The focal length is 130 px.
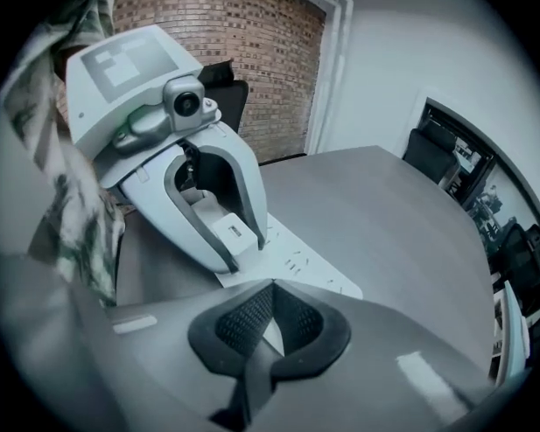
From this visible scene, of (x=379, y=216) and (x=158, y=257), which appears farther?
(x=379, y=216)

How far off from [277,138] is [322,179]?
1.557 m

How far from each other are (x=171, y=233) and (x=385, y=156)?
801 mm

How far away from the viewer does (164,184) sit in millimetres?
70

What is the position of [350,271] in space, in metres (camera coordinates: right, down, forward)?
(0.095, 0.066, 0.136)

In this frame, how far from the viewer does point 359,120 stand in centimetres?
105.2

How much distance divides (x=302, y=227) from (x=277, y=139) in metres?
1.690

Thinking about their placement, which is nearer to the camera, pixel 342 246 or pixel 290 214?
pixel 342 246

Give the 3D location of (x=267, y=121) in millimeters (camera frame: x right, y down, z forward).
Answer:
(-33, -1065, 1299)

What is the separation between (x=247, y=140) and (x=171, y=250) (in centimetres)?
148.3

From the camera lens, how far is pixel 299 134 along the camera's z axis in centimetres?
168.4

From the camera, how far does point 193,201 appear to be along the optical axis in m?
0.200

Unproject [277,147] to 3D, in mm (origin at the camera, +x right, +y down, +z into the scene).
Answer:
(102, -907, 1629)

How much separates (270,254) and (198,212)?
0.097 metres

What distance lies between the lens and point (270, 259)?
0.118 m

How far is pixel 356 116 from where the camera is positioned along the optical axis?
1.051 meters

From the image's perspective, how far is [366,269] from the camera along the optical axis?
0.136 metres

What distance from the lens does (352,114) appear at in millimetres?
1070

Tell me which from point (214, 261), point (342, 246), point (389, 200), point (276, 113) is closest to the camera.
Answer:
point (214, 261)

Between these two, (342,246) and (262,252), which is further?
(342,246)

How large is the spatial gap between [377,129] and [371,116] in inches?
5.84

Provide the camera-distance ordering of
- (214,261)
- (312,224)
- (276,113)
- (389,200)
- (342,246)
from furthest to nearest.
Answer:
1. (276,113)
2. (389,200)
3. (312,224)
4. (342,246)
5. (214,261)

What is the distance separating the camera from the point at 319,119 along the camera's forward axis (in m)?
1.263
